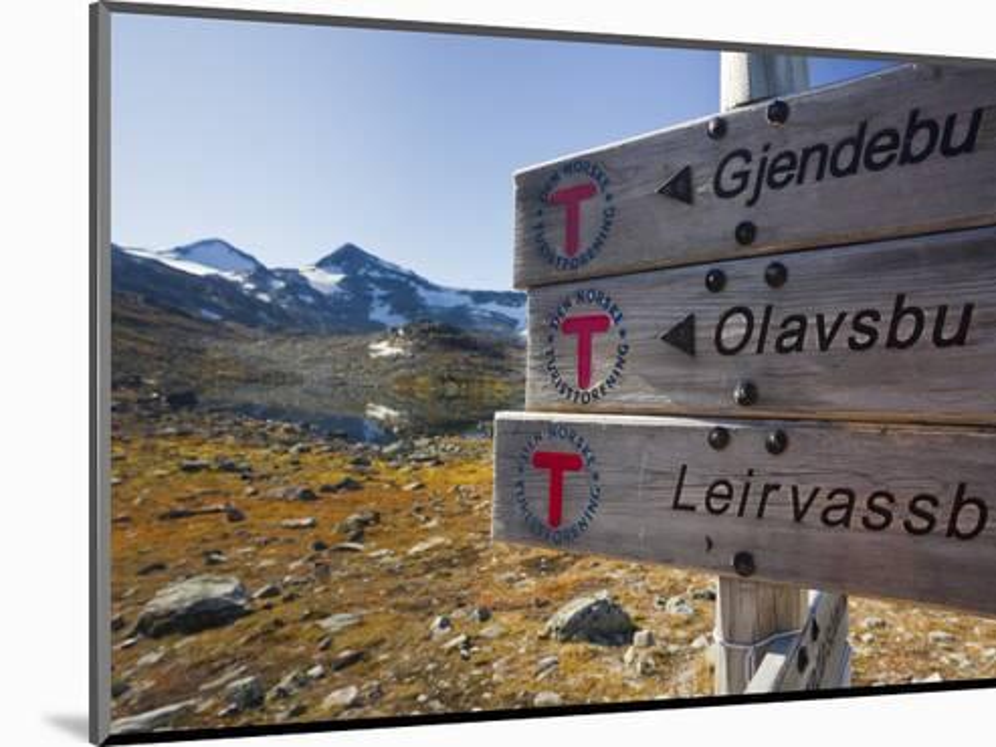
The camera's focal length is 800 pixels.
Please report the distance between the lens and the wooden sign board seen at (x=780, y=503). (in centimetres) 78.0 cm
For this image, determine the depth of the wooden signpost seen at (x=790, y=356). (in centimetres) 78.4 cm
Compute the norm of the vector from the wooden sign board seen at (x=780, y=503) to the wooden post seen at (x=756, y=598). (in centimetres) 12.4 cm
Taking depth into account, what's the distance between pixel (x=912, y=77) and the wooden signpost seen at (x=790, y=356)? (in centimetres) 28.8 cm
